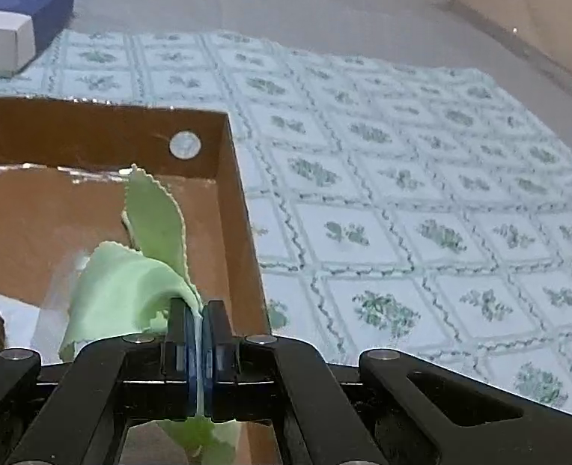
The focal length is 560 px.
Question: What is the depth value of pixel (306, 174)?
Answer: 0.522 m

Question: Compute the depth of pixel (320, 413) in camera coordinates.
Answer: 0.082 m

Question: Estimate how far pixel (299, 354) lies from pixel (320, 413) in the physical scene.
Answer: 0.024 m

Question: Work out how far pixel (299, 354) is from the camera's viewpoint.
Answer: 0.105 m

Question: I want to know how far pixel (326, 207) is from the camera.
Answer: 0.488 m

Question: Pixel (135, 397) is it farther from camera than pixel (67, 204)?
Answer: No

